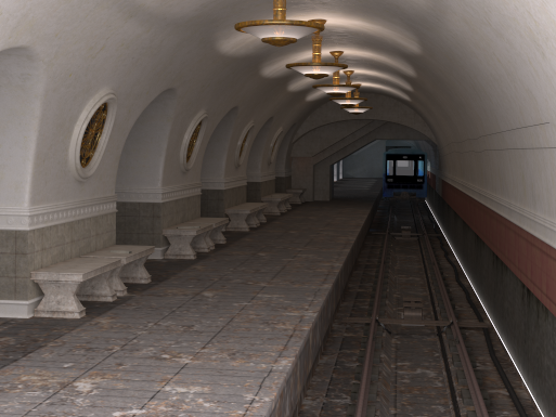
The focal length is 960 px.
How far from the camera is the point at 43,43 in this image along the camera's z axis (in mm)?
9356

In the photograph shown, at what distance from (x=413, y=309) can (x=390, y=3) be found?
6.81 metres

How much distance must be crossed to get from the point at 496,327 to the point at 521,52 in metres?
8.58

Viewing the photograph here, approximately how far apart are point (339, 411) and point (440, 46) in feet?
17.0

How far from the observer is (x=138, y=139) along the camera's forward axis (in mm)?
16423

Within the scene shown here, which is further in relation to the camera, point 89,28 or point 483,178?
point 483,178

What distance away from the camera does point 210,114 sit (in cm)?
1883

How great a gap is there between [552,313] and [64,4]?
5.98m

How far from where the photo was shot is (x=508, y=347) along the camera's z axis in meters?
14.4

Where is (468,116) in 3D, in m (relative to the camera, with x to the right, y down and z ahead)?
(3.33, -1.61, 16.79)

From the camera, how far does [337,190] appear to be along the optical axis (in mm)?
47869

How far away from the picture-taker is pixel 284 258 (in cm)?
1701

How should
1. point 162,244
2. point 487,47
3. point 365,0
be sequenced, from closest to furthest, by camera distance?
point 487,47
point 365,0
point 162,244

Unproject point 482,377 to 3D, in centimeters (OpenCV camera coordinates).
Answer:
(266, 219, 1271)

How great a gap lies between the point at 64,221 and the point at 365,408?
4224 mm

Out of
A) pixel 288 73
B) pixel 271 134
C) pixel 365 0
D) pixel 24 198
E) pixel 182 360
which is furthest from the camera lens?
pixel 271 134

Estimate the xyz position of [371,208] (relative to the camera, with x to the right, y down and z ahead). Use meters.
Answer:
(3.14, -0.01, 32.57)

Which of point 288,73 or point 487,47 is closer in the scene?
point 487,47

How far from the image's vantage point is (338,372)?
12858 millimetres

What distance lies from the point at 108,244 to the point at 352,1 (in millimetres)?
4810

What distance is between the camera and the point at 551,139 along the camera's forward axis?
898 cm

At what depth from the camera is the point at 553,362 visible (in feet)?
33.8

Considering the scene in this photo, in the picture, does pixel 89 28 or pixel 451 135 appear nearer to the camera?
pixel 89 28
